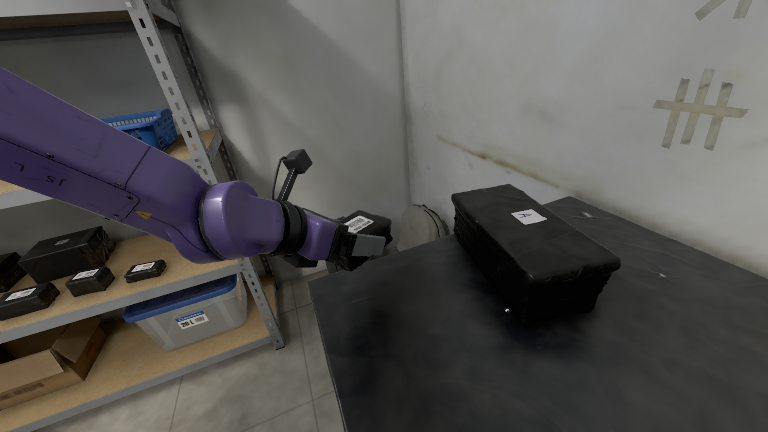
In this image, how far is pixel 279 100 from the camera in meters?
1.281

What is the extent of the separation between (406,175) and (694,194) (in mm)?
1259

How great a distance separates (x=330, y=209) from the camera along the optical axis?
63.13 inches

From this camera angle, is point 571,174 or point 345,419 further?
point 571,174

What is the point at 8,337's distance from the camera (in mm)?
883

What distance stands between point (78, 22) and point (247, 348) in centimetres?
128.3

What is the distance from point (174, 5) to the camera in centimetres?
101.9

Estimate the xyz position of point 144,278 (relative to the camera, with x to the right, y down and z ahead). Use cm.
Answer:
(-83.7, 21.8, 101.6)

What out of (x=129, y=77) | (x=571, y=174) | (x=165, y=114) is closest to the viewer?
(x=571, y=174)

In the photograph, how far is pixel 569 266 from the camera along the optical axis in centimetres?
37.8

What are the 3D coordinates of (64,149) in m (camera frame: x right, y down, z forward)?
(-0.220, -0.046, 0.200)

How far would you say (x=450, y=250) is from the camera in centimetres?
59.7

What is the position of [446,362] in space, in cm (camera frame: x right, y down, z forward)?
(8.4, 19.6, 38.8)

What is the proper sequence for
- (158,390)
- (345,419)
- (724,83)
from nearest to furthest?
(345,419), (724,83), (158,390)

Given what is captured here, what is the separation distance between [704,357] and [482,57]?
88.1cm

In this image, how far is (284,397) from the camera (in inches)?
43.95

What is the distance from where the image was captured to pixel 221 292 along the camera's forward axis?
1167 millimetres

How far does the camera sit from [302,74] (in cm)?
127.1

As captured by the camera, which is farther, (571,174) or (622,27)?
(571,174)

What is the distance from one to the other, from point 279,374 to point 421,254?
0.979m

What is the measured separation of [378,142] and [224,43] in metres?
0.772

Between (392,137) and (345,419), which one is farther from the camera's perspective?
(392,137)

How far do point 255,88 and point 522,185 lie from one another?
3.669 ft
